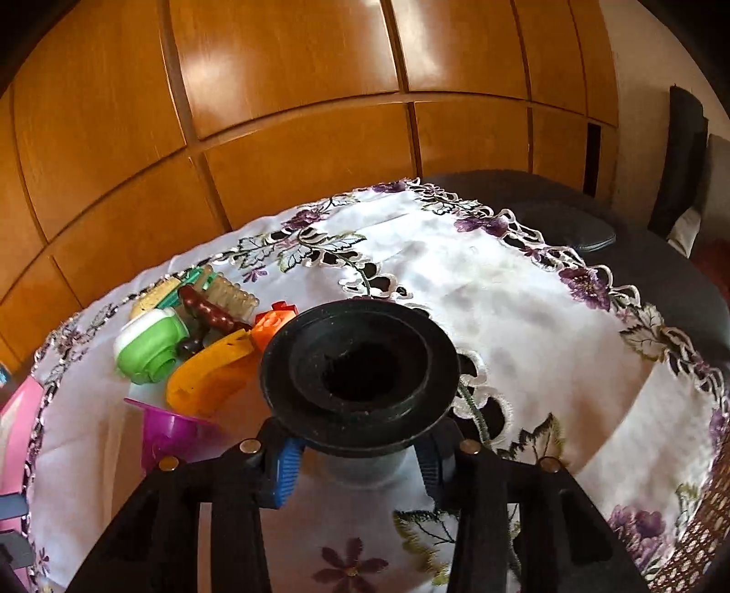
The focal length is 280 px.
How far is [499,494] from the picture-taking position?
0.055 metres

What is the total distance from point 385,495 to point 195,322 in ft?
0.581

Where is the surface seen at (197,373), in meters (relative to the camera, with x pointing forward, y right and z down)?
(0.146, -0.097, 0.033)

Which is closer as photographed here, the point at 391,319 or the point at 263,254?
the point at 391,319

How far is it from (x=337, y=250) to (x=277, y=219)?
0.160 m

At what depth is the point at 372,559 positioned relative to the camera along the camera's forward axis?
0.080m

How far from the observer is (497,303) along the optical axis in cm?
18.1

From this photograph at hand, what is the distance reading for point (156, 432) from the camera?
0.338 feet

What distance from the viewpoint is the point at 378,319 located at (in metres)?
0.092

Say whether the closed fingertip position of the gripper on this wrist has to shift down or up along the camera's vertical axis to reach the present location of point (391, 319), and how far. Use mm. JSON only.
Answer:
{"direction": "up", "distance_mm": 36}

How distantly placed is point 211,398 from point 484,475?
15.3 cm

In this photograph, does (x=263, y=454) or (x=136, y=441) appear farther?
(x=136, y=441)

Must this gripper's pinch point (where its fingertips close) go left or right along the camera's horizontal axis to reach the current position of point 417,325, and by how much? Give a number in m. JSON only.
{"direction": "right", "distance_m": 0.017}

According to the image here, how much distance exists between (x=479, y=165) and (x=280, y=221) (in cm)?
48.0

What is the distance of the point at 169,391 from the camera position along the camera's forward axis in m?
0.138

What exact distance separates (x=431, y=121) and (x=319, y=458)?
23.20 inches

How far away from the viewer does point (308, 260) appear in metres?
0.271

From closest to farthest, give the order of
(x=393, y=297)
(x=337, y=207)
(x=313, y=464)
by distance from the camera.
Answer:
(x=313, y=464) → (x=393, y=297) → (x=337, y=207)

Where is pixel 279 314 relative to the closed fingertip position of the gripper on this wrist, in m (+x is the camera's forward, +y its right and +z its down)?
(0.022, -0.045, -0.039)

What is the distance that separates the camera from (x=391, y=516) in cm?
9.4

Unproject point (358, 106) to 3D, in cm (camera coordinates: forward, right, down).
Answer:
(39.4, -0.1, -37.7)

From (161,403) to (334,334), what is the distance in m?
0.160

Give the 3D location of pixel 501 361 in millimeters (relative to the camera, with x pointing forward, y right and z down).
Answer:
(144, 81, 24)

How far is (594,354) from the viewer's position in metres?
0.128

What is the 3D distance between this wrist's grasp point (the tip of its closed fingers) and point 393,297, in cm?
9.6

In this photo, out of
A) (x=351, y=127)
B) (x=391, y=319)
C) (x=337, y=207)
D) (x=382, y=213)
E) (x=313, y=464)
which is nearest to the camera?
(x=391, y=319)

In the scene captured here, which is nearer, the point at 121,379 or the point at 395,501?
the point at 395,501
